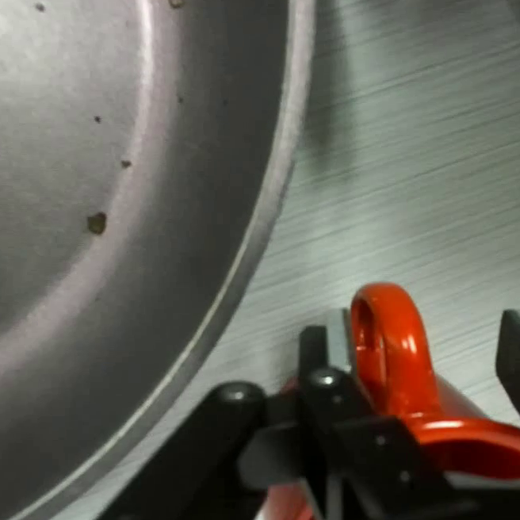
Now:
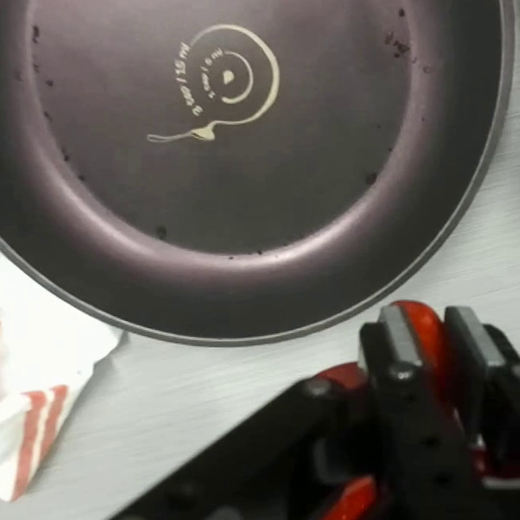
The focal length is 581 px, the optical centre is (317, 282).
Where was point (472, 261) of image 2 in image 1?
hidden
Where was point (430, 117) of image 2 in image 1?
[192, 94]
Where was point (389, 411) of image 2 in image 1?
on the gripper
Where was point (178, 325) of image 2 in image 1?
out of view
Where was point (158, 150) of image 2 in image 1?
out of view
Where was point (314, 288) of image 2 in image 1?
out of view
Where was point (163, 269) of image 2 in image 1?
out of view
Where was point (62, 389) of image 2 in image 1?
out of view
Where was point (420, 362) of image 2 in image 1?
on the gripper
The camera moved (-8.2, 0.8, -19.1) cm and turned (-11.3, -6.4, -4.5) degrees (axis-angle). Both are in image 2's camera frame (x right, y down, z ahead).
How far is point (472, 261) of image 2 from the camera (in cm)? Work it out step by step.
Match in image 1: hidden, so can't triangulate
Estimated depth ≈ 40.5 cm
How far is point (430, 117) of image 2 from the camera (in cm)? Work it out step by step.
Match in image 1: (192, 94)
Lens distortion: small
Without the rotation = (192, 94) rotated by (11.3, 6.4, 4.5) degrees = (271, -46)
Disparity in y = -46 - 117 = -163 px
Pixels from centre = -46 - 282 = -328 px
Depth = (focal length · move down - pixels from centre · move ahead) / disparity = (581 · 0.8 - (-328) · (-19.1)) / (-163) = (464.8 - 6264.8) / (-163) = -5800 / (-163) = 35.6 cm
